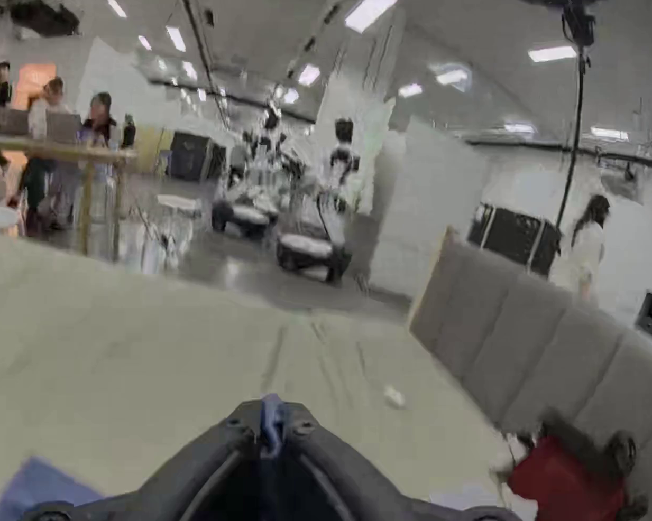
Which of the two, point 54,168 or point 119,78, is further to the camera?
point 119,78

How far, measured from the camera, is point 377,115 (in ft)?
11.603

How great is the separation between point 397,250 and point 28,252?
2.922 meters

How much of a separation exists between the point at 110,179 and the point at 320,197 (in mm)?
1927

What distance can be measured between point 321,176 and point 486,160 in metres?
1.827

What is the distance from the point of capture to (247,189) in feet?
11.259

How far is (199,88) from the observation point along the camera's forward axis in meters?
6.691

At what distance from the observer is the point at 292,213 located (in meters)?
3.712

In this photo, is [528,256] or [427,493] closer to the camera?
[427,493]

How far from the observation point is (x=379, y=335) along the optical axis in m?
0.891

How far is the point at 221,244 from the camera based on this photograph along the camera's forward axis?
301.8 cm

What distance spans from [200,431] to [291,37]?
8393 millimetres

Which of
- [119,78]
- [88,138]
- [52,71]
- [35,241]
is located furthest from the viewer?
[119,78]

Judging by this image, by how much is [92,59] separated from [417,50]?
23.537 ft

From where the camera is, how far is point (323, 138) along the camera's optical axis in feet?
17.950

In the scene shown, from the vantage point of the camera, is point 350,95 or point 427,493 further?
point 350,95

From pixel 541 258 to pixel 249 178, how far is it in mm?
3771

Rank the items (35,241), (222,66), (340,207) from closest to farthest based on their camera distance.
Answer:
1. (35,241)
2. (340,207)
3. (222,66)

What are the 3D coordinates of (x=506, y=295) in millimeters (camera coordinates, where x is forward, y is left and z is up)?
(683, -463, -82)

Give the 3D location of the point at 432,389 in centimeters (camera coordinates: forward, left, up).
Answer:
(67.9, -27.4, -31.1)

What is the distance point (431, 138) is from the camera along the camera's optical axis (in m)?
2.765

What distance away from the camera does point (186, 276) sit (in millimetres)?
1970

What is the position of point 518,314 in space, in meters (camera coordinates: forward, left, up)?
(0.634, -0.470, -0.121)
